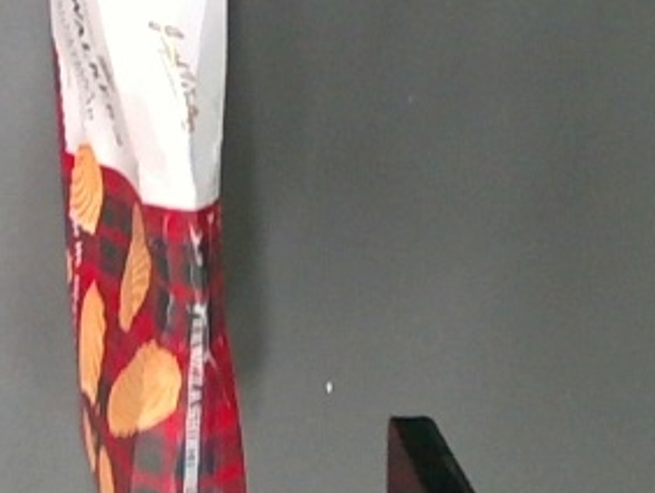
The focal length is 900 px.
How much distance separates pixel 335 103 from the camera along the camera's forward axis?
38.2 centimetres

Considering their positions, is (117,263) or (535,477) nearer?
(117,263)

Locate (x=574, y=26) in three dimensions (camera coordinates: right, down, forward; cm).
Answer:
(10.9, -9.9, 41.3)

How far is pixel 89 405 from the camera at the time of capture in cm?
32.5

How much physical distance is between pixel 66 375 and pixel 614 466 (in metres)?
0.28

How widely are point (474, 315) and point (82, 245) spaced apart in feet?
0.63

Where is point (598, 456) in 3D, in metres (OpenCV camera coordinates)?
(0.132, 0.103, 0.487)

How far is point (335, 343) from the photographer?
415 mm

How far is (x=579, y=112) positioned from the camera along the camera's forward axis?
42.7cm

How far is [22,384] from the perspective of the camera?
14.41 inches

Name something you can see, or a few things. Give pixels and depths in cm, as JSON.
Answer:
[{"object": "counter", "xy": [651, 38], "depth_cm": 42.9}]

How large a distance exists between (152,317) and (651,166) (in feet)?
0.91

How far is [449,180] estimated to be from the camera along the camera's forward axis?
41.2cm

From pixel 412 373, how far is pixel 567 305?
84 millimetres

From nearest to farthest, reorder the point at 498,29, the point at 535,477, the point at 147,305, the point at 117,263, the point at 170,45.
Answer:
the point at 170,45
the point at 147,305
the point at 117,263
the point at 498,29
the point at 535,477

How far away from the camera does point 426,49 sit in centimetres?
39.0

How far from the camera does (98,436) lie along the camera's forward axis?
0.32 meters

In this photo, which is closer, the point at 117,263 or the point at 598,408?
the point at 117,263
